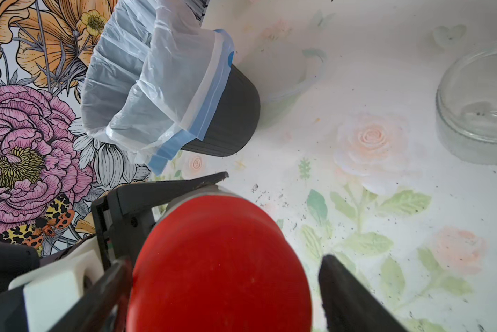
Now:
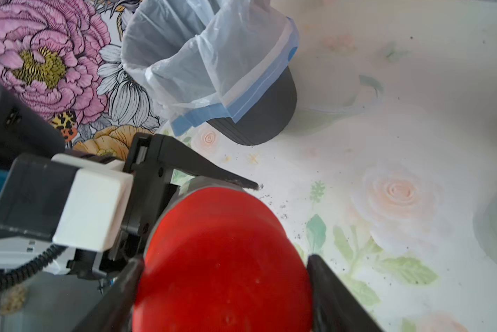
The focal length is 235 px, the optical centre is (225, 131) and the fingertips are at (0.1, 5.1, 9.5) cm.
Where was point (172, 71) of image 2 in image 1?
[128, 120]
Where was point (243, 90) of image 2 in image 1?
[197, 109]
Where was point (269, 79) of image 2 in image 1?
[218, 90]
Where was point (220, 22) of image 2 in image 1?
[151, 61]
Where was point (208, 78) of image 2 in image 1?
[161, 112]
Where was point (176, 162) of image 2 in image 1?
[141, 205]
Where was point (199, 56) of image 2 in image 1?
[146, 97]
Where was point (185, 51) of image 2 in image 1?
[132, 98]
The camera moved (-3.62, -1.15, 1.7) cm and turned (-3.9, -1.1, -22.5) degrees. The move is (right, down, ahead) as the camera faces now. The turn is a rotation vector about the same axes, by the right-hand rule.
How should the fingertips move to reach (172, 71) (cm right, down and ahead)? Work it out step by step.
Same point in image 1: (128, 120)
Lens distortion: small
With the camera's turn undone = (128, 120) rotated by (3.9, 1.1, 22.5) degrees = (147, 69)
Parallax in x = 147 - 172 = -25 px
Pixels from centre = 147 - 225 = -78 px
Depth = (focal length * move right - pixels from centre * move ahead) / parallax = (235 * (-3.62) - (-78) * 1.7) / (-25) = (-850.7 - (-132.6)) / (-25) = -718.1 / (-25) = 28.7 cm
Right of the camera ≈ -6.5 cm
Down from the camera ≈ -6.9 cm
From the fingertips = (right, down, depth) - fingertips = (-6.5, -6.9, 28.7) - (0.1, 5.1, 9.5) = (-6.6, -12.0, 19.2) cm
Is that point where the fingertips would close? no
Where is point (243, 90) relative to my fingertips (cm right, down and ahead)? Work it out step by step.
Same point in image 1: (197, 109)
Lens distortion: small
With the camera's turn undone = (197, 109) rotated by (3.9, 1.1, 22.5) degrees = (215, 85)
Parallax in x = 215 - 243 = -28 px
Pixels from centre = 215 - 225 = -10 px
Depth = (focal length * move right - pixels from centre * move ahead) / parallax = (235 * (-3.62) - (-10) * 1.7) / (-28) = (-850.7 - (-17)) / (-28) = -833.7 / (-28) = 29.8 cm
Right of the camera ≈ 2.3 cm
Down from the camera ≈ -4.8 cm
From the fingertips = (right, down, depth) - fingertips = (2.3, -4.8, 29.8) - (0.1, 5.1, 9.5) = (2.2, -9.9, 20.3) cm
Is that point where the fingertips would close? no
